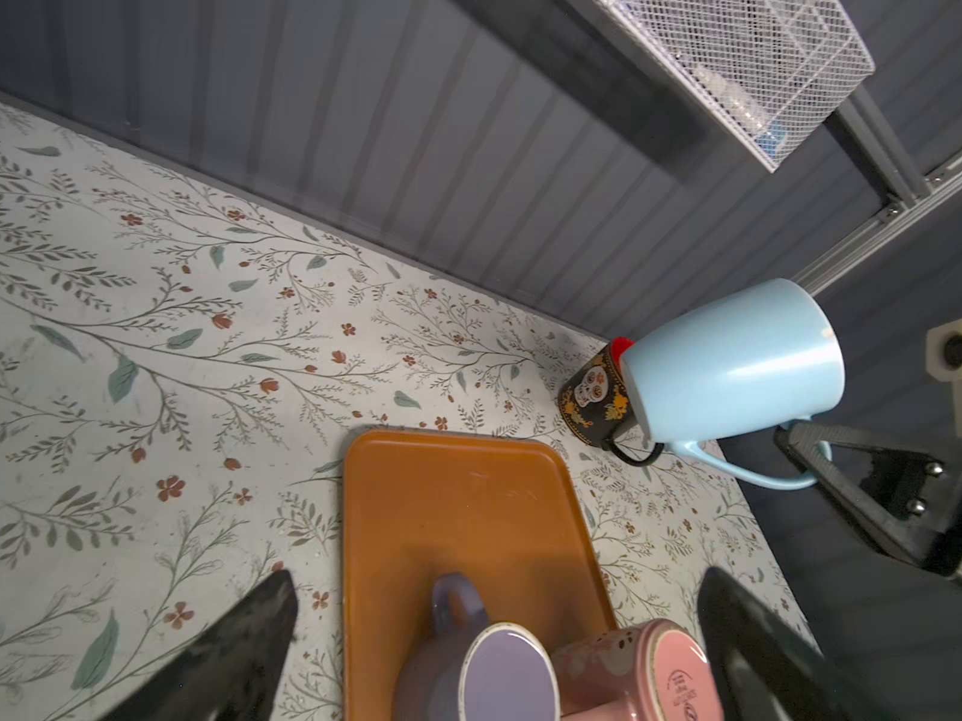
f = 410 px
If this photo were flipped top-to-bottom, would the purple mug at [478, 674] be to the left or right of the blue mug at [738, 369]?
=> left
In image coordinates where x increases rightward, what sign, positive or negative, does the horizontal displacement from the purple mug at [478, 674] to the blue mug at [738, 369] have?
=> positive
